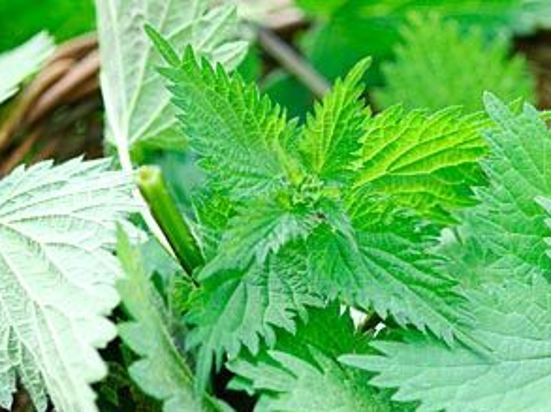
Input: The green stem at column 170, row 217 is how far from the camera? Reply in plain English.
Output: Around 24.4 inches.
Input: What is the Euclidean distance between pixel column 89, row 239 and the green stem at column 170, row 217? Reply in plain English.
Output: Straight line: 0.9 inches.
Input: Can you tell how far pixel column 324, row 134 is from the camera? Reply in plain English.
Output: Estimated at 24.0 inches.
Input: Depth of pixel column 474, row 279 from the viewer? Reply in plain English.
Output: That's 24.3 inches.
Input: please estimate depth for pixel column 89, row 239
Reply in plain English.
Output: It's about 23.9 inches away.
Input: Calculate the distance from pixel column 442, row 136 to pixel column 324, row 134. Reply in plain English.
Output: That's roughly 1.2 inches.
